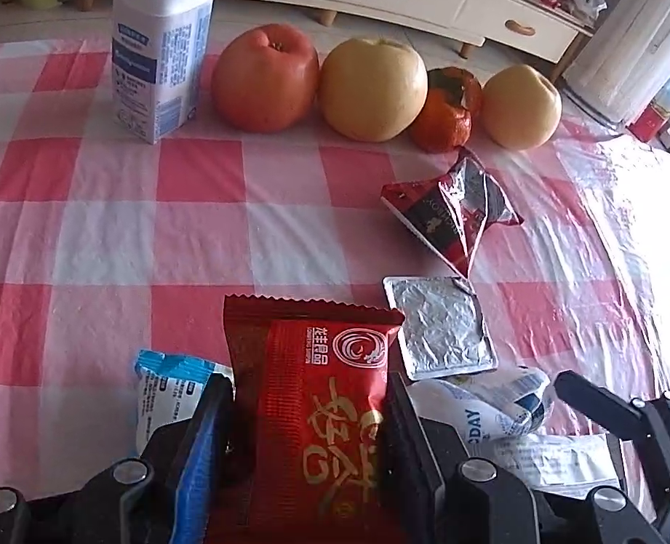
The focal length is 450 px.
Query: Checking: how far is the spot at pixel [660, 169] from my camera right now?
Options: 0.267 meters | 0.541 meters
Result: 0.541 meters
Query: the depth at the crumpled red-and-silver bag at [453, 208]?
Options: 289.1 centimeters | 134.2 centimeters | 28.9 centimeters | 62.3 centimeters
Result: 28.9 centimeters
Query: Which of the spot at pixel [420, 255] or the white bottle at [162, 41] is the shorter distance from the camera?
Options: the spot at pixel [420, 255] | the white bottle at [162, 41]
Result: the white bottle at [162, 41]
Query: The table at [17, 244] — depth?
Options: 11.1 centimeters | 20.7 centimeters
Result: 20.7 centimeters
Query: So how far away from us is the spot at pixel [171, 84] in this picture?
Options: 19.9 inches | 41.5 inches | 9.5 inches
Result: 9.5 inches
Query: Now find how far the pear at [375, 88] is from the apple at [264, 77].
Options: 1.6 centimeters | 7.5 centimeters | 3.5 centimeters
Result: 7.5 centimeters
